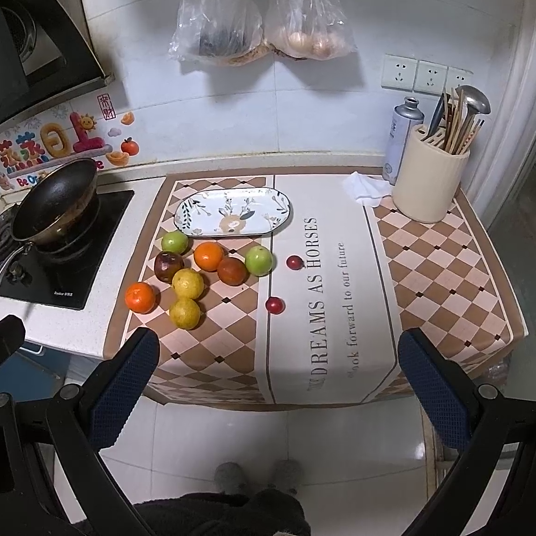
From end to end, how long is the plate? Roughly 277 millimeters at its longest.
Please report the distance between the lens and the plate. About 681 millimeters from the camera.
